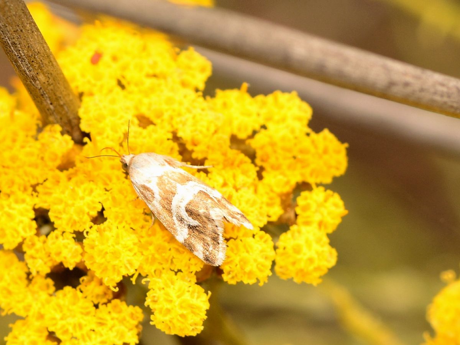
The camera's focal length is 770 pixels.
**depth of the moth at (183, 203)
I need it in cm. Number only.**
5.2

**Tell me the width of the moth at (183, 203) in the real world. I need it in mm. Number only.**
5

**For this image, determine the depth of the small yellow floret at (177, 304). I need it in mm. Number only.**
51

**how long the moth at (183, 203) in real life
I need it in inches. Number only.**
0.4

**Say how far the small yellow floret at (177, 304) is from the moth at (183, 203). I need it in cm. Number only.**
0.7

